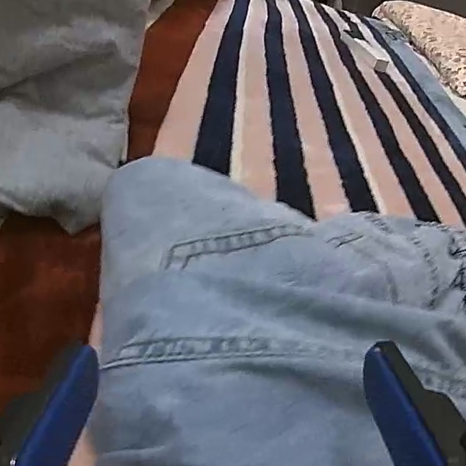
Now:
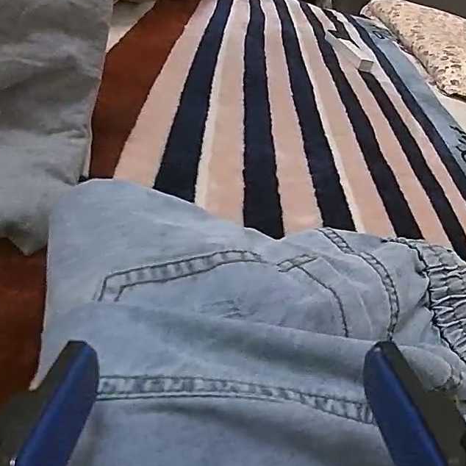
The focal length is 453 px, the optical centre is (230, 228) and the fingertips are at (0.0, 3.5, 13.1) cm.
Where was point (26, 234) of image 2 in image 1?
[71, 213]
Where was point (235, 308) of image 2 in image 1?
[296, 278]
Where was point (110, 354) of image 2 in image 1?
[185, 319]
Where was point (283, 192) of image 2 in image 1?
[312, 182]
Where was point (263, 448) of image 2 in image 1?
[332, 407]
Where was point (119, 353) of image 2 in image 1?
[193, 318]
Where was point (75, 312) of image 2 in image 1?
[141, 281]
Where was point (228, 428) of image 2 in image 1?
[302, 387]
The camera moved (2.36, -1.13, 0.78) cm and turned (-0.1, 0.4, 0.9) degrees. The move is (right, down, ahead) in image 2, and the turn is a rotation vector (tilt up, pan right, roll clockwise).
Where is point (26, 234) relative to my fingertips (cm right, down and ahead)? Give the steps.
In image 1: (71, 213)
Lens distortion: too large to triangulate
Depth by eye ≈ 24.4 cm
Right of the camera ≈ -11.9 cm
Down from the camera ≈ 0.3 cm
From the fingertips = (right, down, depth) - fingertips = (-11.9, 0.3, 24.4) - (0.0, 3.5, 13.1) = (-11.9, -3.2, 11.3) cm
Between the fingers? no
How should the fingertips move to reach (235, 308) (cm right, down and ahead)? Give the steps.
In image 1: (296, 278)
Lens distortion: small
Corrected for the turn = (296, 278) rotated by (0.1, -0.4, -0.9) degrees = (294, 276)
Parallax in x = 294 - 235 = 59 px
Pixels from centre = 294 - 230 = 64 px
Depth = (focal length × move right - pixels from centre × move ahead) / parallax = (453 × 2.36 - 64 × 0.78) / 59 = (1069.08 - 49.92) / 59 = 1019.16 / 59 = 17.3 cm
Right of the camera = (x - centre x) × depth / focal length = (235 - 230) × 17.3 / 453 = 0.2 cm
Down from the camera = (y - centre y) × depth / focal length = (308 - 228) × 17.3 / 453 = 3.1 cm
From the fingertips = (right, down, depth) - fingertips = (0.2, 3.1, 17.3) - (0.0, 3.5, 13.1) = (0.2, -0.4, 4.2) cm
Between the fingers? no
